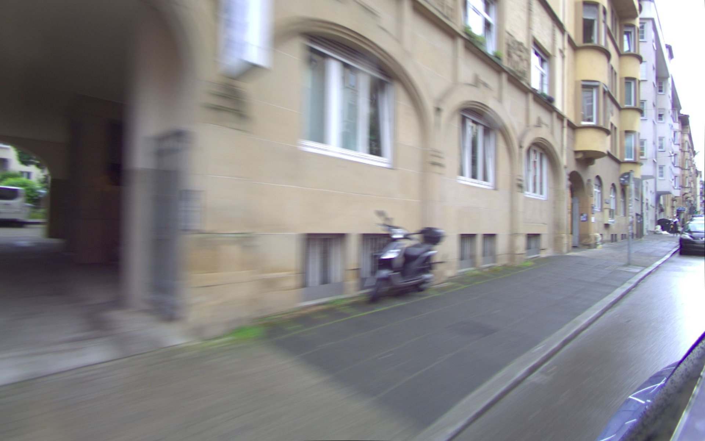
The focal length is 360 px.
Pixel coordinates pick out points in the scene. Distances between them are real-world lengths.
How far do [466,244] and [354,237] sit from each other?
14.0 ft

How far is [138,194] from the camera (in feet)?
15.9

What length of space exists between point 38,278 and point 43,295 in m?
1.50

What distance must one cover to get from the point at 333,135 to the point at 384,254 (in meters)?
1.97

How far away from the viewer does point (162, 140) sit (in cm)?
454

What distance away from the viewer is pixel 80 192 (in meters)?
8.11

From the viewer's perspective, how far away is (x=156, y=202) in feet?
15.2

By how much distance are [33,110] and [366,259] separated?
948 cm

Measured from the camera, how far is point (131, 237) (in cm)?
502

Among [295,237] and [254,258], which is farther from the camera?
[295,237]

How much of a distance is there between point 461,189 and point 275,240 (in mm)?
4998

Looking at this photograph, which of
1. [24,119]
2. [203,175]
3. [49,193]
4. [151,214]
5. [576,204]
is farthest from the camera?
[576,204]

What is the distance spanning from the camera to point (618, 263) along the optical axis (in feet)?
36.2

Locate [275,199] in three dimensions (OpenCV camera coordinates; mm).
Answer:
(-947, -219, 4742)

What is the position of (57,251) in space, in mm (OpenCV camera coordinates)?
(-7822, 901, 9834)

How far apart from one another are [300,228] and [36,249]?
9.30m

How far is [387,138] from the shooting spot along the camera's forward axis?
264 inches

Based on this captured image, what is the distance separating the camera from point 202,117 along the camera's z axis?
13.0 feet

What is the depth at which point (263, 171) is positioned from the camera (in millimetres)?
4631

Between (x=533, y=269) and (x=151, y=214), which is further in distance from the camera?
(x=533, y=269)

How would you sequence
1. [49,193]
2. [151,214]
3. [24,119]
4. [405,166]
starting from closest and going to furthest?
[151,214] → [405,166] → [24,119] → [49,193]

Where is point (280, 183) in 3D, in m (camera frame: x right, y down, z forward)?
(-0.88, -0.42, 4.80)

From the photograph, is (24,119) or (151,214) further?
(24,119)
